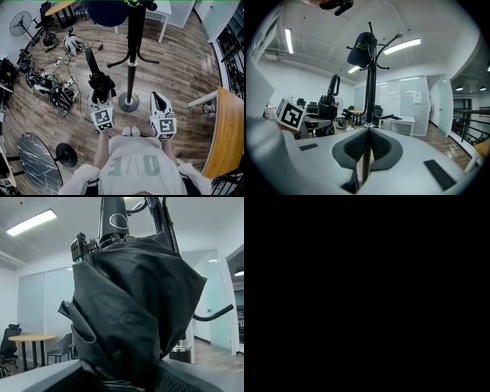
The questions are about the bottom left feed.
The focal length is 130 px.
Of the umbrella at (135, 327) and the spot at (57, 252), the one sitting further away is the spot at (57, 252).
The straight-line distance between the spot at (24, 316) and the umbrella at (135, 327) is 3.99 meters.
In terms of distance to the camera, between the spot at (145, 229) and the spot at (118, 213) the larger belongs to the spot at (145, 229).
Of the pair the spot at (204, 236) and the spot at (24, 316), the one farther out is the spot at (24, 316).
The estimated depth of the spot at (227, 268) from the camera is 2.38 meters.
